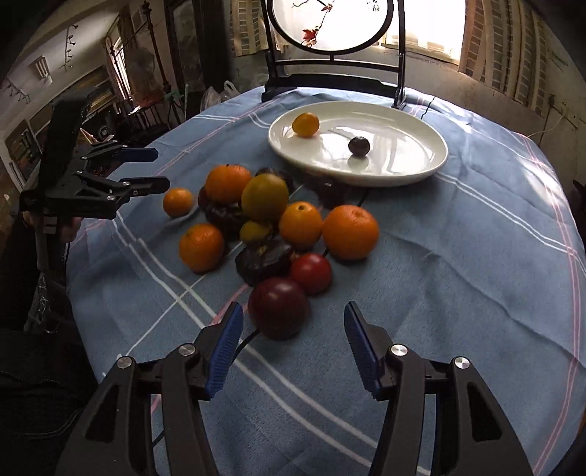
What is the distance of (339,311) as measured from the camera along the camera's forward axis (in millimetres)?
157

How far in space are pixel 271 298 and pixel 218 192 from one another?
0.11 m

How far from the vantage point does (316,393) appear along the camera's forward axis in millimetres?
122

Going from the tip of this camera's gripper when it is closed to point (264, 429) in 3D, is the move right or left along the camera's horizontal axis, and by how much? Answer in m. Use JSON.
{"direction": "left", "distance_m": 0.020}

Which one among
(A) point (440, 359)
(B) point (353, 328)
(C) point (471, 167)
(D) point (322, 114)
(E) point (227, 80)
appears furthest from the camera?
(E) point (227, 80)

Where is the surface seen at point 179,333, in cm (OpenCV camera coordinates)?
(-9.0, 6.6, 15.2)

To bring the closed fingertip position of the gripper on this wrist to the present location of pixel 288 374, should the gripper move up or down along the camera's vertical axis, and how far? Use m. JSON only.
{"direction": "down", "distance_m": 0.046}

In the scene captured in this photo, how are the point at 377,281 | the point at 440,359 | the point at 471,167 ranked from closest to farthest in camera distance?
the point at 440,359 < the point at 377,281 < the point at 471,167

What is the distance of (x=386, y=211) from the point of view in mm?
212

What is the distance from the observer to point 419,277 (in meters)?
0.16

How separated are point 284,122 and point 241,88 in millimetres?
1478

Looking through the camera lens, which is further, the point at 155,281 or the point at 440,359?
the point at 155,281

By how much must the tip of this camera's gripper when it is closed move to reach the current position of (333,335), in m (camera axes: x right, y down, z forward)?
(0.026, 0.023, 0.017)

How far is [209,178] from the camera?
0.19m

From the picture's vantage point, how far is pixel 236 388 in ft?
0.41

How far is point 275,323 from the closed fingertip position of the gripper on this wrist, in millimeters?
15

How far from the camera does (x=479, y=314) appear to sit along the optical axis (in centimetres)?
13.4

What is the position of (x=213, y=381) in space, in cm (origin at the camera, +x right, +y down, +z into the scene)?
(-2.9, 4.6, 6.6)

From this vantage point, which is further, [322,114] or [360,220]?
[322,114]

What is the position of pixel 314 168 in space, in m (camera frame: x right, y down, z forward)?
(0.019, -0.080, 0.214)

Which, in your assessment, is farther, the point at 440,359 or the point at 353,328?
the point at 440,359

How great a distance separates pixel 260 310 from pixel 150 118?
3423 millimetres

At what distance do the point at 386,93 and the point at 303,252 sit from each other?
17.85 inches

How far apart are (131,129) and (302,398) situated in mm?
4038

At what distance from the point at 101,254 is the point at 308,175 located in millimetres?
292

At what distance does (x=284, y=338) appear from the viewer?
5.83 inches

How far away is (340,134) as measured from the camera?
0.31 m
